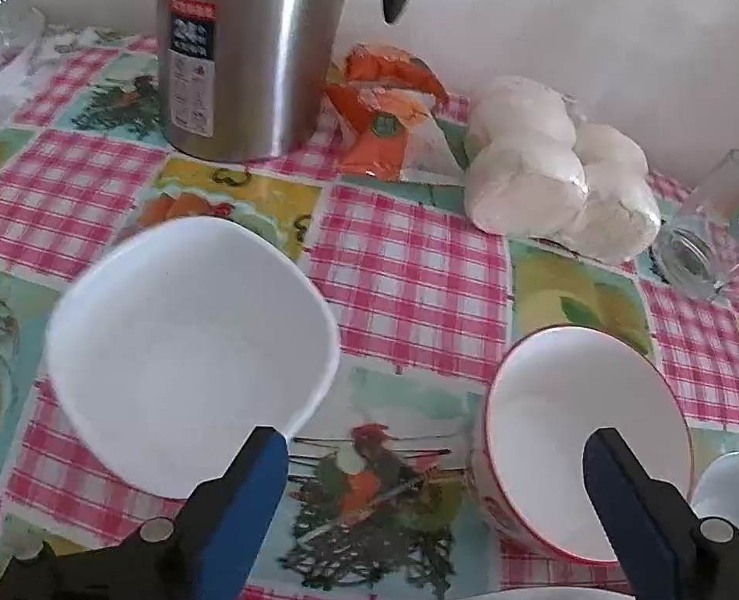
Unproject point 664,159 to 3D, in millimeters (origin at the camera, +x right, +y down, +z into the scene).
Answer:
(342, -171, 468)

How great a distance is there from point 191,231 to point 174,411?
0.085 meters

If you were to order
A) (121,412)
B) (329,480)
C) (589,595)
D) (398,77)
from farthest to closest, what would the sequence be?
(398,77), (329,480), (121,412), (589,595)

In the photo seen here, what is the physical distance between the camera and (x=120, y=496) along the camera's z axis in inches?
7.28

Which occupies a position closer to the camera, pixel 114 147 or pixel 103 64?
pixel 114 147

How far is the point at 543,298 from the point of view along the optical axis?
296 mm

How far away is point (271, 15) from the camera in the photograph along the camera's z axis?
0.236 metres

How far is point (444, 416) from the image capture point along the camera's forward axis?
0.240 metres

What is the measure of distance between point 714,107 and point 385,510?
0.525 meters

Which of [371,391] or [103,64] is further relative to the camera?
[103,64]

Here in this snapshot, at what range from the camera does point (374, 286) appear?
27.6 cm

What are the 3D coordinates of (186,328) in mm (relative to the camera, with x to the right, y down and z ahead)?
(-94, 14, 232)

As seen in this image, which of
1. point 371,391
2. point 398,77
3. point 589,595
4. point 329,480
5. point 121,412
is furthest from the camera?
point 398,77

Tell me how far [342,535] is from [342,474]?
0.096 ft

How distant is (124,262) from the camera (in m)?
0.186

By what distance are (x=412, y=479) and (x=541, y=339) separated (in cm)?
9.1

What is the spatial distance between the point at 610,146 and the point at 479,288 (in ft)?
0.492

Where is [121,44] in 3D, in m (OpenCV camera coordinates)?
(-0.252, -0.247, 0.375)

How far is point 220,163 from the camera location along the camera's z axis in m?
0.312

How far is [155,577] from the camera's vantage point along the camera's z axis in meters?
0.063

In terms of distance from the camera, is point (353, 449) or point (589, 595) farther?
point (353, 449)

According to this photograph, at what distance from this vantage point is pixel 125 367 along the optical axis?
0.209 m

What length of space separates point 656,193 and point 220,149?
40.8cm
